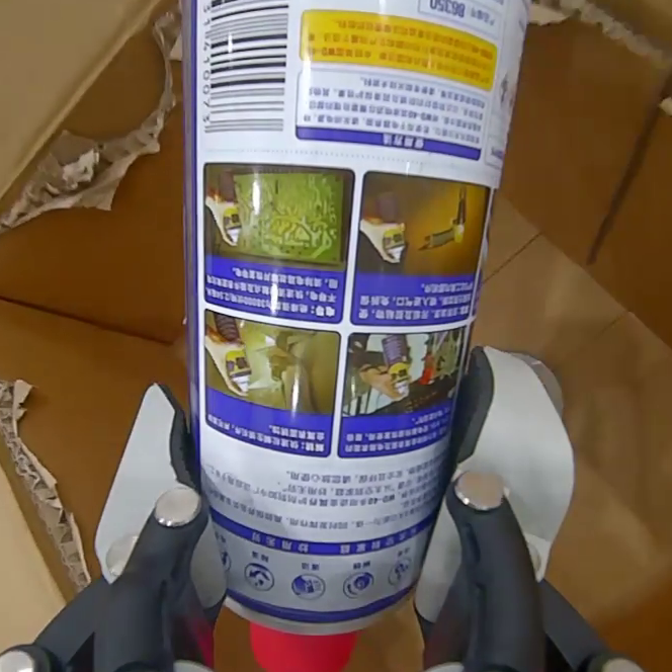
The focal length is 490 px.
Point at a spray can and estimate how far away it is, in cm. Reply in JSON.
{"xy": [351, 130], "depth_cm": 7.1}
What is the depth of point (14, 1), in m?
0.150
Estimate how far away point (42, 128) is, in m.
0.170
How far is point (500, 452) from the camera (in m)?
0.088
